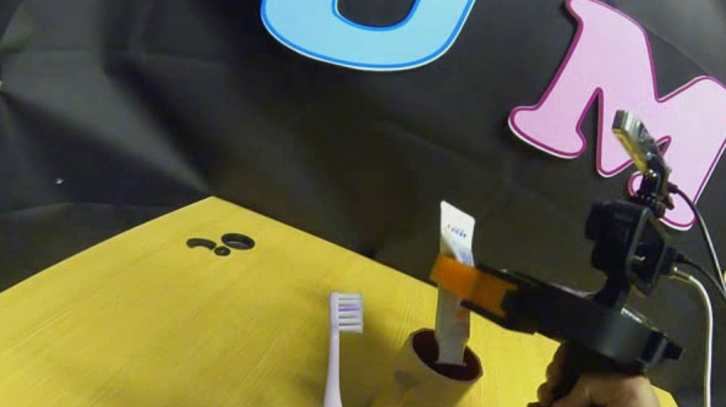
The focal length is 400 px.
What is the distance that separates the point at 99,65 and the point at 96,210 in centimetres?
30.4

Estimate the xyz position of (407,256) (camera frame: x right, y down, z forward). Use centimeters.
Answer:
(7.2, 9.6, 62.9)

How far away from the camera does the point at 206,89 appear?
0.565m

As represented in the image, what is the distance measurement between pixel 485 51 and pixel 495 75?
3.9 cm

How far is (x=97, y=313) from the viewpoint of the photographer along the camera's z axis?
321 mm

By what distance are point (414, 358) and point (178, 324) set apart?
0.793 feet

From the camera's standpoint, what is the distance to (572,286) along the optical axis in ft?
1.908

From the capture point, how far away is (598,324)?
180 millimetres

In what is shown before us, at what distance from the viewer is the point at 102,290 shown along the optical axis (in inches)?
14.13

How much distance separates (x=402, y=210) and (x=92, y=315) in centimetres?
45.1

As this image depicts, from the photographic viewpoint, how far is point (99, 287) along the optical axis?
0.362m

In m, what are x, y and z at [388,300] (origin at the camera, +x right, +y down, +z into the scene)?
(0.039, 0.160, 0.558)

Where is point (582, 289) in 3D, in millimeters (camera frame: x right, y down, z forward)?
(374, 140, 577)

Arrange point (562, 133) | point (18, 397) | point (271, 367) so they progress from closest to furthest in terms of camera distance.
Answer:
point (18, 397) → point (271, 367) → point (562, 133)

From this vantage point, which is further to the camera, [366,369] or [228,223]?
[228,223]

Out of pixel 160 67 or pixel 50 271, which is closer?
pixel 50 271

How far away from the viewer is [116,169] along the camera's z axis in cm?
60.0

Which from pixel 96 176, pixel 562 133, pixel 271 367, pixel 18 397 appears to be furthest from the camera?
pixel 96 176

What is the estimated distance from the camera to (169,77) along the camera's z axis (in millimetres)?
554

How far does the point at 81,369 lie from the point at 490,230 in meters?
0.559

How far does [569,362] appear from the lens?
21.9 centimetres

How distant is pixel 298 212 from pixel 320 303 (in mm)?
211

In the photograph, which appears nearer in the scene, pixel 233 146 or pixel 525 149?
pixel 525 149
